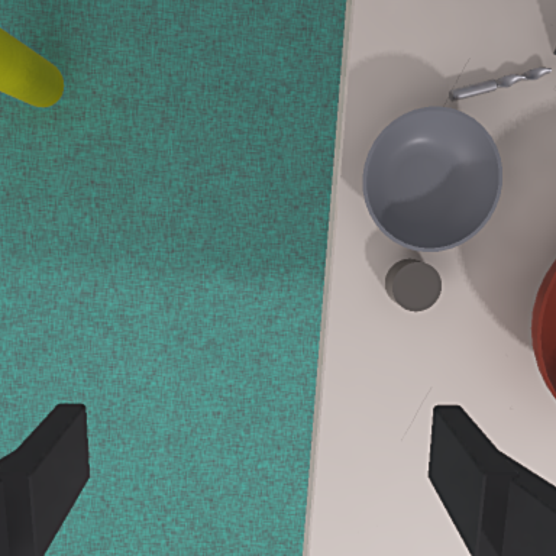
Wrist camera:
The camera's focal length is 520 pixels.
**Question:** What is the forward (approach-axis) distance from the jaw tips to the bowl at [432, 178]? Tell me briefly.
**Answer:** I'd say 29.5 cm.

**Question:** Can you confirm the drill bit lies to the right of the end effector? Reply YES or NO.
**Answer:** YES

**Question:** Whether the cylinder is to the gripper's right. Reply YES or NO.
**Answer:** YES

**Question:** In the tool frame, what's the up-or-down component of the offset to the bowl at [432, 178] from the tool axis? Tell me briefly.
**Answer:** Offset is 7.3 cm up.

